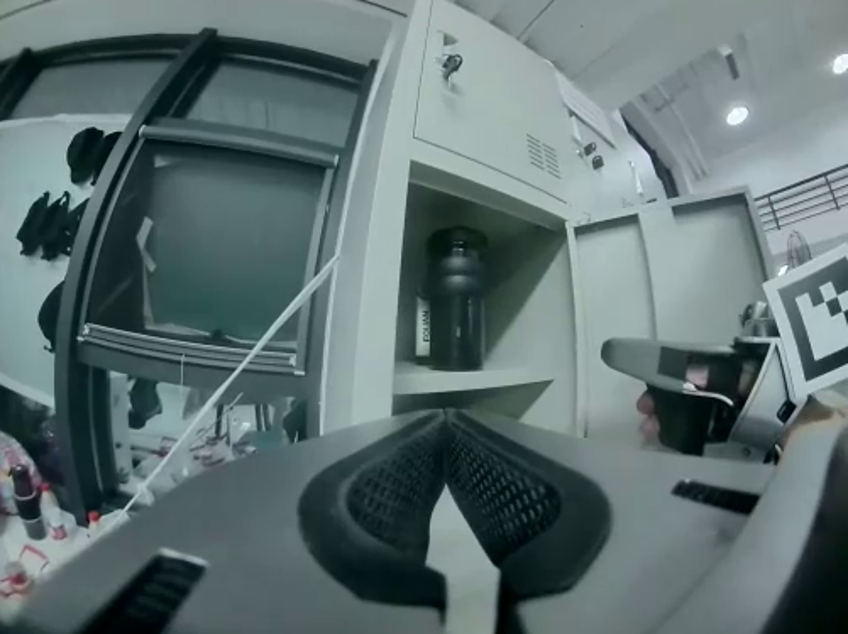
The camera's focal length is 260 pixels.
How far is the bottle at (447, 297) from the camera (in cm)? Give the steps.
True size: about 7.9 cm
Endpoints: (422, 297), (483, 298)
Size in the image = sqrt((483 - 422)^2 + (298 - 297)^2) = 61 px
Depth = focal length * true size / size in the image = 260 * 7.9 / 61 = 33.7 cm
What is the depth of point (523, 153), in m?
0.343
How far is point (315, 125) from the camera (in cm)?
110.7
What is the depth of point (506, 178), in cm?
31.1
